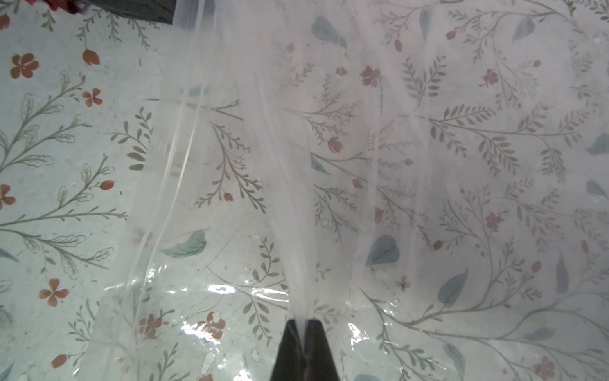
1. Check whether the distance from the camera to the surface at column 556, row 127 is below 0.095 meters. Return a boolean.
False
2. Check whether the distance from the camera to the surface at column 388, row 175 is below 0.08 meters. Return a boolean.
False
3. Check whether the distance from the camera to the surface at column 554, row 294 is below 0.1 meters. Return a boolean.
False
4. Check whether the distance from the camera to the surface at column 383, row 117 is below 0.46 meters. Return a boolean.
True
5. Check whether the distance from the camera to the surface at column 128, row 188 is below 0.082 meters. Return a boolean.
False
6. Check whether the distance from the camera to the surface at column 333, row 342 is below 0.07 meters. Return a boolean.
False
